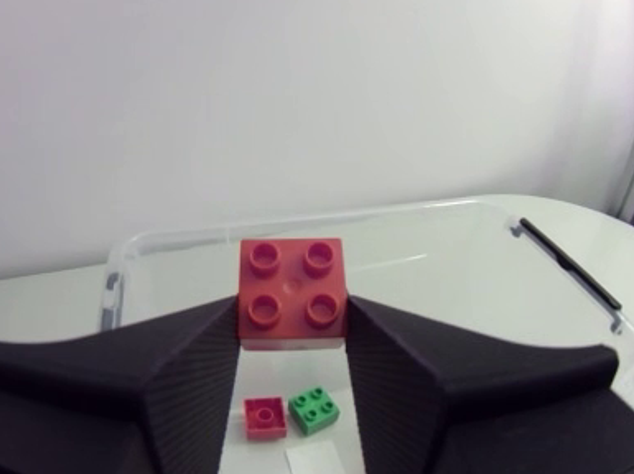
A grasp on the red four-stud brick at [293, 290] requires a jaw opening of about 0.031 m.
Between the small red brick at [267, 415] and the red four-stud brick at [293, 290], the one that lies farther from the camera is the small red brick.
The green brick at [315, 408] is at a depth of 0.271 m.
